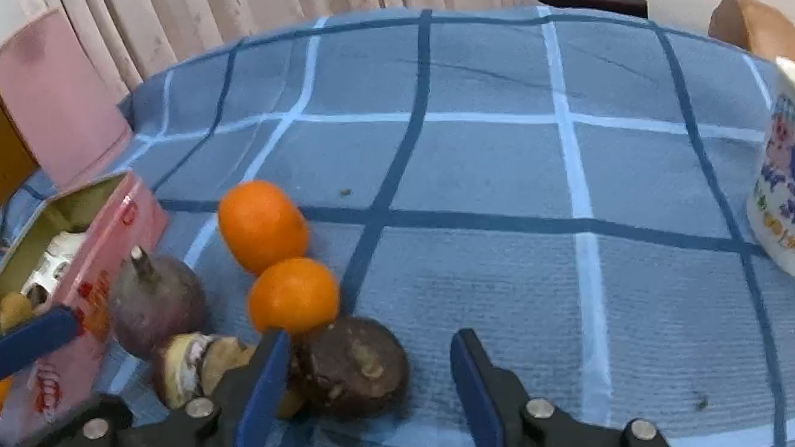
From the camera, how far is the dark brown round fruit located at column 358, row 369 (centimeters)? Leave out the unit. 11.3
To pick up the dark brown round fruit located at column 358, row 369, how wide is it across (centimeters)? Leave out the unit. 3.9
